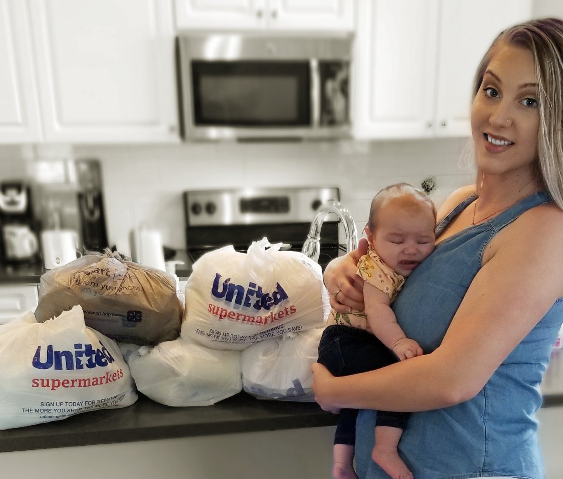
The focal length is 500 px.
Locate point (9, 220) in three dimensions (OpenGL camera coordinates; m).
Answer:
(-1.51, 0.10, -2.81)

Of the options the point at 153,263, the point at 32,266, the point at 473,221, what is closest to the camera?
the point at 473,221

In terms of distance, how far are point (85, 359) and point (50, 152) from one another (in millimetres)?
2247

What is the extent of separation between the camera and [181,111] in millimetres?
2569

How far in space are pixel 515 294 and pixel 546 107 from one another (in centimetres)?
29

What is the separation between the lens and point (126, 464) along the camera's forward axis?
1.12m

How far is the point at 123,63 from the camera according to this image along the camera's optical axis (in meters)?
2.46

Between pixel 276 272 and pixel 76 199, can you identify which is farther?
pixel 76 199

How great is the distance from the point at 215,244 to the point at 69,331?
6.58ft

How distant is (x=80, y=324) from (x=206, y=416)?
300mm

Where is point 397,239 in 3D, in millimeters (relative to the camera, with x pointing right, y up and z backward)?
(222, 0, -961)

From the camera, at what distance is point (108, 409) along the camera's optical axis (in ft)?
3.36

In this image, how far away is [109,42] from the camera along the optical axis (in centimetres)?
244

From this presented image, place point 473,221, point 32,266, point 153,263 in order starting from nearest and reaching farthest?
point 473,221 < point 153,263 < point 32,266

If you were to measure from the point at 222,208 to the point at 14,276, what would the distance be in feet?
3.70

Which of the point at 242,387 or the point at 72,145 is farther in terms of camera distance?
the point at 72,145

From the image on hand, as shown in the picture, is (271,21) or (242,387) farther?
(271,21)

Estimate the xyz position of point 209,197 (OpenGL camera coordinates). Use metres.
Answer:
(-0.41, 0.24, -2.91)

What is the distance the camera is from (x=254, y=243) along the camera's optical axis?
42.4 inches

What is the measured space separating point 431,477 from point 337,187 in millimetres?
2290

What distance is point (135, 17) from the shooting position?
7.96ft

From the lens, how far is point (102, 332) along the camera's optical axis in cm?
101

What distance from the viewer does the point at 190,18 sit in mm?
2445
